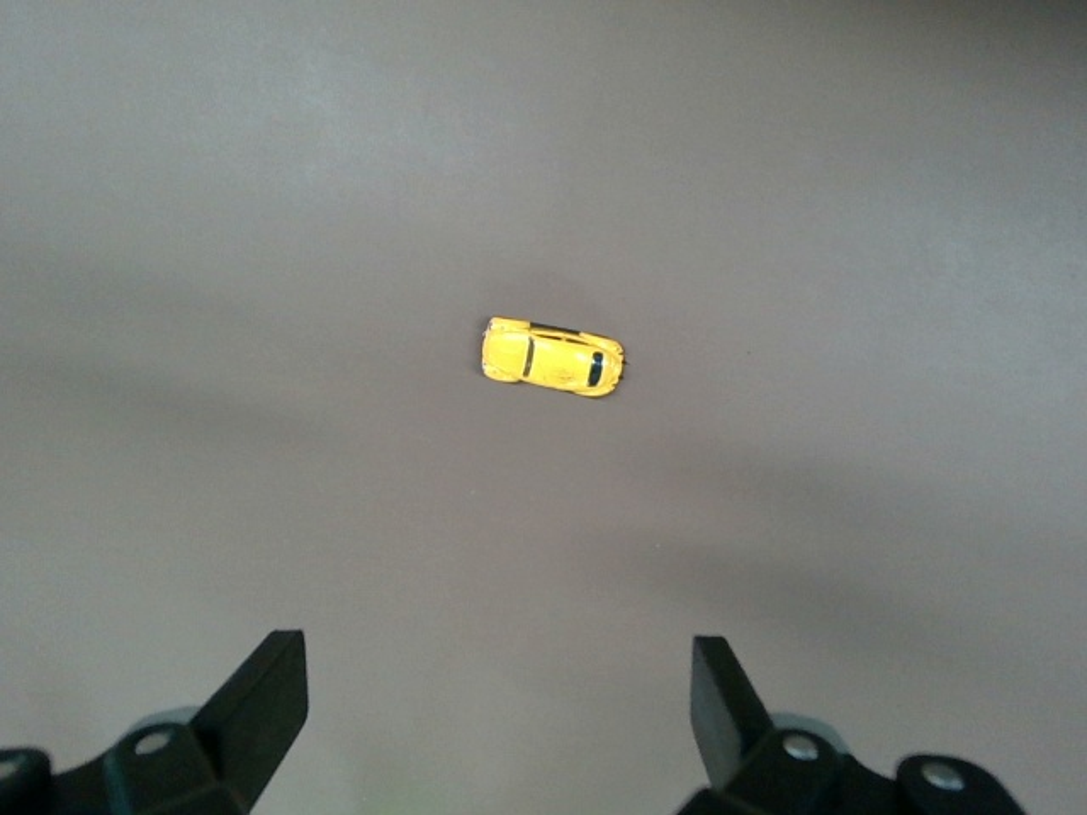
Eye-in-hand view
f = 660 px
Operator: Length of the yellow beetle car?
Robot: 0.105 m
Operator: What gripper opening do I need for the yellow beetle car?
Robot: 0.044 m
